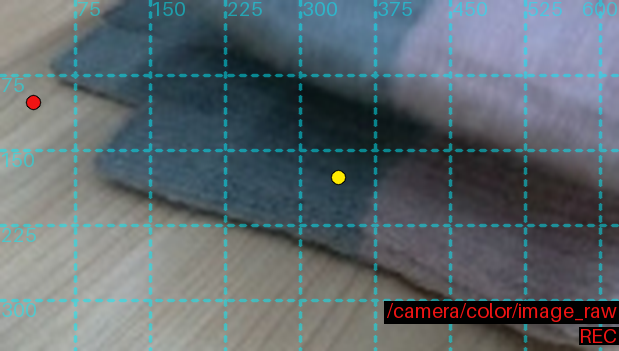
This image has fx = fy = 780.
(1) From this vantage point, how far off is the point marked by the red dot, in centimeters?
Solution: It's about 20.5 cm away.
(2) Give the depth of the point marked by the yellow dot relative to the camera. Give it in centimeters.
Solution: Somewhere near 17.8 cm.
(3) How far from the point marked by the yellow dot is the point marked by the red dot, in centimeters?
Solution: Somewhere around 8.8 cm.
